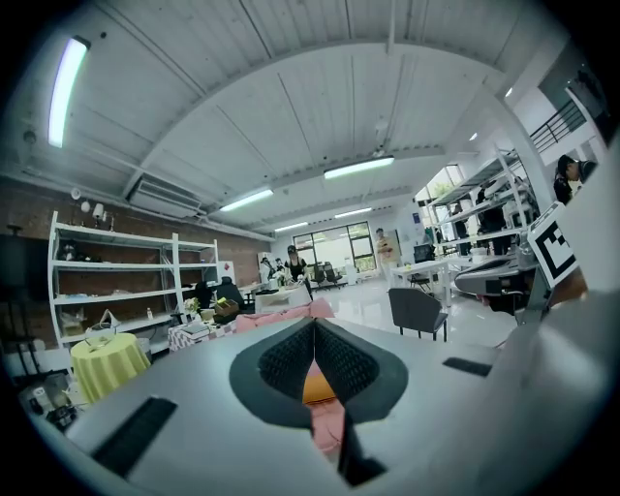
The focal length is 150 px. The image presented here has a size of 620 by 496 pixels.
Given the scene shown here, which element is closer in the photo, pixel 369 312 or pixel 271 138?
pixel 271 138

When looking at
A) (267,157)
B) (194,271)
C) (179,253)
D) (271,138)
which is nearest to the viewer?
(271,138)

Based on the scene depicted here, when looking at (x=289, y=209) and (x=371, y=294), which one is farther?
(x=289, y=209)

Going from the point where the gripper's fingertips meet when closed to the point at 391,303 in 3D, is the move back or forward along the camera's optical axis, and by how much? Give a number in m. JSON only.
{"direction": "forward", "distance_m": 1.029}

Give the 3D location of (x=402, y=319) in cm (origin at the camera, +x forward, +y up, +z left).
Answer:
(106.7, -64.2, -78.0)

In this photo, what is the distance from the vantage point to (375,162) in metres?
2.055

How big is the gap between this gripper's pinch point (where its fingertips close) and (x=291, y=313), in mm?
945

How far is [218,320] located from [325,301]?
1129mm

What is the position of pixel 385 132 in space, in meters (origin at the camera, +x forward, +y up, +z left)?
(1.804, 1.747, -1.134)

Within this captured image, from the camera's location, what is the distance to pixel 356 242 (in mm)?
5200

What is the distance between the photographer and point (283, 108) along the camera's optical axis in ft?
4.287

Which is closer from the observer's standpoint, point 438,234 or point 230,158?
point 230,158

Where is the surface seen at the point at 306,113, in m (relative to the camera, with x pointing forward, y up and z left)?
(1.424, 1.585, 0.063)

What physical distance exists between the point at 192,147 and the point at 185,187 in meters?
0.854

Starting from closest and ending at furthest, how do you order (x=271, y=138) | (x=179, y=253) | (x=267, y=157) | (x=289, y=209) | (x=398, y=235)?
(x=271, y=138)
(x=267, y=157)
(x=179, y=253)
(x=289, y=209)
(x=398, y=235)

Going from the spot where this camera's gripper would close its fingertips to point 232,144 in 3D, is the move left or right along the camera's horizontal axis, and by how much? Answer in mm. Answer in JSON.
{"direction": "left", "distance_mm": 1105}

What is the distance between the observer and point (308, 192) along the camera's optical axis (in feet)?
11.634

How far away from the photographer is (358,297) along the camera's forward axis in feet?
12.214

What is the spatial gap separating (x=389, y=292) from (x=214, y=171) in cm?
295.2

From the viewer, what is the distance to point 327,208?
4455 mm

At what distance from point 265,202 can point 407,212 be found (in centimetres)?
515.6

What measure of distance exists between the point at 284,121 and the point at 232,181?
1.531 meters

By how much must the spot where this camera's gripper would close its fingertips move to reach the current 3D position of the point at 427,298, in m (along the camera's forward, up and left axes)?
(0.757, -0.340, -0.831)

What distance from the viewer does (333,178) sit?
3090mm

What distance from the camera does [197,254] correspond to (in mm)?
2941

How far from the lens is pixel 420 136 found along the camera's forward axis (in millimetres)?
1829

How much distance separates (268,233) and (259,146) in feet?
12.278
